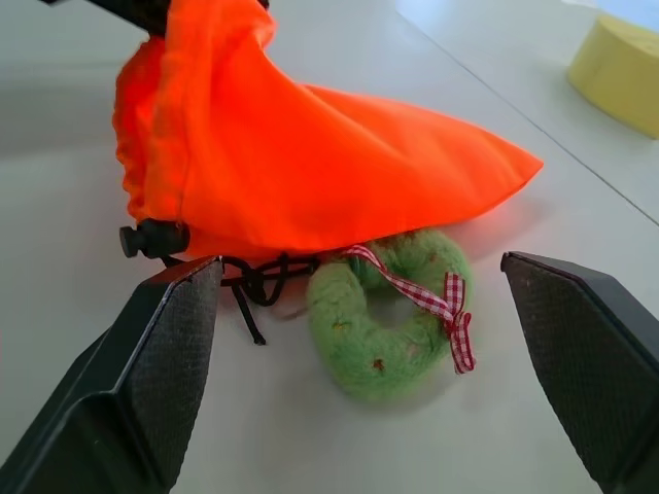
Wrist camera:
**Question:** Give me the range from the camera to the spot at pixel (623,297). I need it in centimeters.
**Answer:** 7.0 centimeters

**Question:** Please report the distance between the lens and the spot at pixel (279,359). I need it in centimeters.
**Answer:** 13.4 centimeters

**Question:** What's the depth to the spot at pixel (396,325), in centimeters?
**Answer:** 14.9 centimeters

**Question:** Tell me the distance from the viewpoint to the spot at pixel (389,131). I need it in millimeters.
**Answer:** 183 millimeters

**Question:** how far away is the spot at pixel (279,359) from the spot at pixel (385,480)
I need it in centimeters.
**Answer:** 4.8 centimeters

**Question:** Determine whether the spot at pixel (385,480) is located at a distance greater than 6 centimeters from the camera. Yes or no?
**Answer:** Yes

